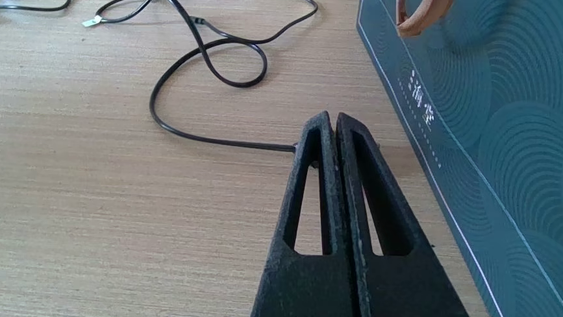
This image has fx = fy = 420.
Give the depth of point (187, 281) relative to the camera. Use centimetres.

22.5

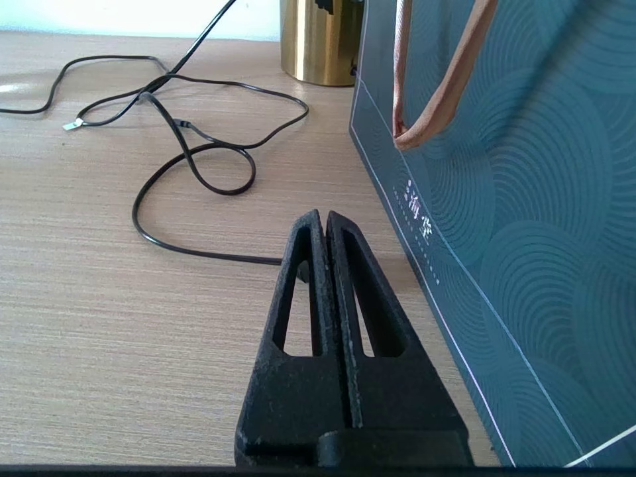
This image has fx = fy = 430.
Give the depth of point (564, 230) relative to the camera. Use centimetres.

14.5

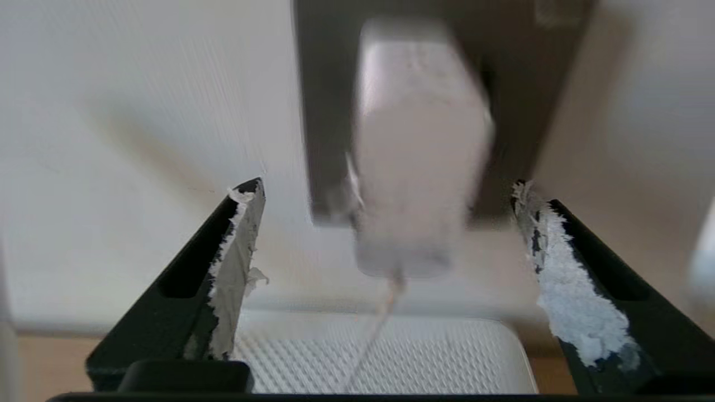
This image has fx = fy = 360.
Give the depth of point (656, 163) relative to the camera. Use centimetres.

15.1

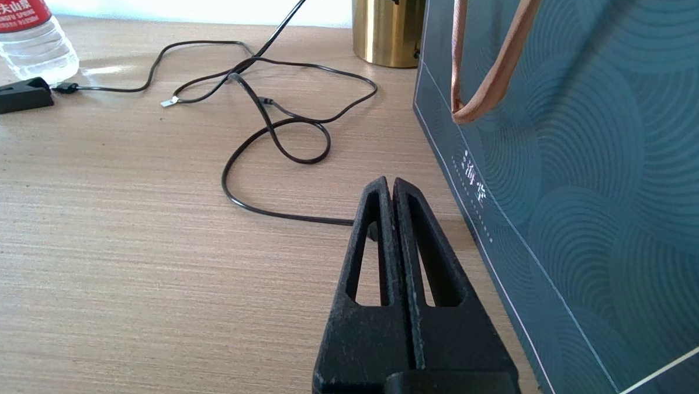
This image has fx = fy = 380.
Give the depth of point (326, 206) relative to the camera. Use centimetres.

28.9

